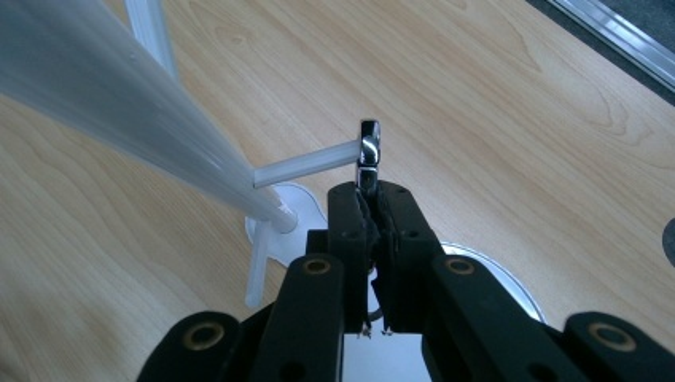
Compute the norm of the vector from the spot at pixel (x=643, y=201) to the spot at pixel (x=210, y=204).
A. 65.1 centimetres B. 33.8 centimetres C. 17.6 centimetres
B. 33.8 centimetres
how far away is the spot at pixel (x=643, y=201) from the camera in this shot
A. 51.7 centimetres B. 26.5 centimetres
B. 26.5 centimetres
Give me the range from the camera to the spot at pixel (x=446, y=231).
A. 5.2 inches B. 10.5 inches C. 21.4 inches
B. 10.5 inches
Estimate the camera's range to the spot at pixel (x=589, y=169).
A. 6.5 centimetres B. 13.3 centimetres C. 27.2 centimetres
C. 27.2 centimetres
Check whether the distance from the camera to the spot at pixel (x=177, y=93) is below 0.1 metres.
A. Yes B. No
A. Yes
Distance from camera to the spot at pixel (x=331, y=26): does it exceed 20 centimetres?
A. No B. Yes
B. Yes
